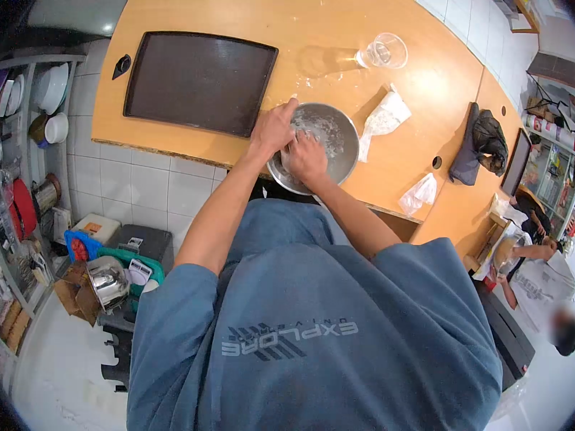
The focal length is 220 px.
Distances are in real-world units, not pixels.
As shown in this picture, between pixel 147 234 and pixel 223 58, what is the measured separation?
1.23 m

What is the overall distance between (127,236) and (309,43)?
142.5cm

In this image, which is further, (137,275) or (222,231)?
(137,275)

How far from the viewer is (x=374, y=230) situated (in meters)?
0.35

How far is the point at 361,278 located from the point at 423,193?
1.757ft

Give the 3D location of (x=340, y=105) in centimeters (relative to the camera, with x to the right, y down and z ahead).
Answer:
(13.4, -28.7, 51.0)

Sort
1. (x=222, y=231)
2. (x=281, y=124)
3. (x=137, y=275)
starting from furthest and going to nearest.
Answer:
1. (x=137, y=275)
2. (x=281, y=124)
3. (x=222, y=231)

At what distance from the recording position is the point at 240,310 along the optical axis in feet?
0.81

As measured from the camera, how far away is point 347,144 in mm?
512

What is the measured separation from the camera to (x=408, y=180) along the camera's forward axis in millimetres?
637

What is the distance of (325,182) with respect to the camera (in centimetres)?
47.3

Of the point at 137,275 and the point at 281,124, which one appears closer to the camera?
the point at 281,124

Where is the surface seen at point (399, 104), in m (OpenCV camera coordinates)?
(0.296, -0.300, 0.482)

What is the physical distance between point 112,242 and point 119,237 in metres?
0.10

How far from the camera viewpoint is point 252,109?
18.97 inches

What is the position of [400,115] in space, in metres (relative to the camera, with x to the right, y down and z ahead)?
(0.302, -0.271, 0.496)

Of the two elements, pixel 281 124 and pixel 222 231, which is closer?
pixel 222 231

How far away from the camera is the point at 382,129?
1.679 ft

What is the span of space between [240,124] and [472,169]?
76.9 centimetres

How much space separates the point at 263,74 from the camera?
1.469 feet

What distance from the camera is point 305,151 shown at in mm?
486

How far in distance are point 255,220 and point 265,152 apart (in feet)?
0.51

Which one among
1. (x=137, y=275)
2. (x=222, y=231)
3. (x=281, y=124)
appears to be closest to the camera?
(x=222, y=231)
